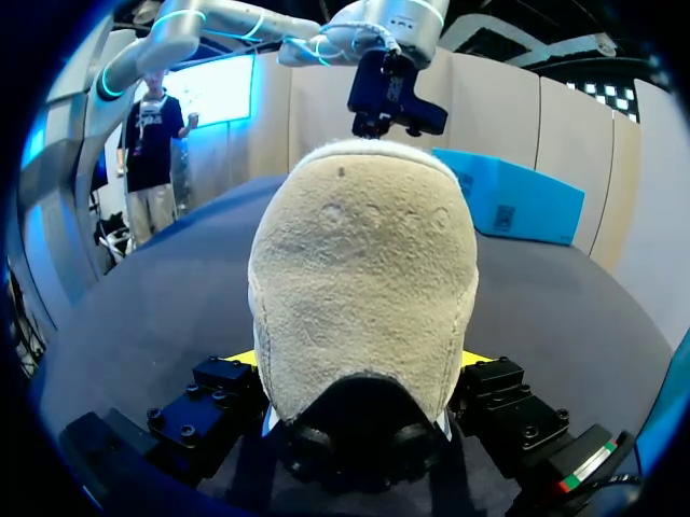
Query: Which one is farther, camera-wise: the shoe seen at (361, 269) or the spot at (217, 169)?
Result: the spot at (217, 169)
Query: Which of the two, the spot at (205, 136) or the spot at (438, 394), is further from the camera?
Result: the spot at (205, 136)
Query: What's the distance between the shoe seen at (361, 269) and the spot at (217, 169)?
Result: roughly 235 cm
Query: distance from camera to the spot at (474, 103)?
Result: roughly 132 cm
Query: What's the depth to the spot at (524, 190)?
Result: roughly 32 cm
